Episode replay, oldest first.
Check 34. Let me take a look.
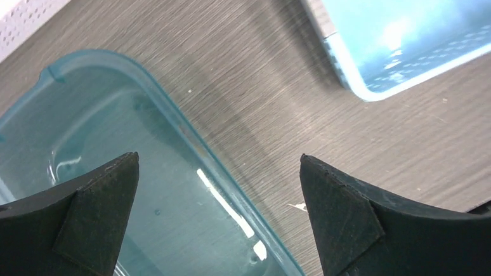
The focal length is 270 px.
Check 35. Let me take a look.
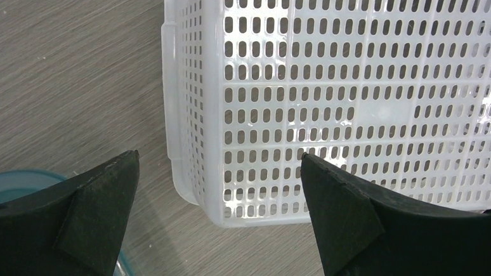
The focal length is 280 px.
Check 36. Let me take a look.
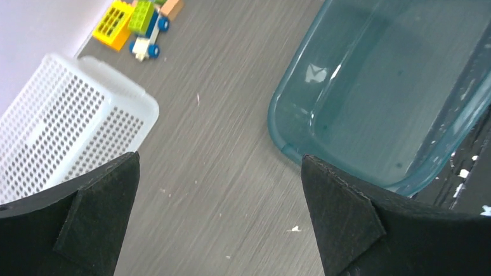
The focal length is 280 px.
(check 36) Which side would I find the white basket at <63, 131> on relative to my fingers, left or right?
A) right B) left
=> B) left
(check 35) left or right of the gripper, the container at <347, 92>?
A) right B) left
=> A) right
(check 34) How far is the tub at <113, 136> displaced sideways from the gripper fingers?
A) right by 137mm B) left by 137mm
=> B) left by 137mm
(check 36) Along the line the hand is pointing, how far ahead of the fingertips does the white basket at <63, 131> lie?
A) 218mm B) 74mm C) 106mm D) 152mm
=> A) 218mm
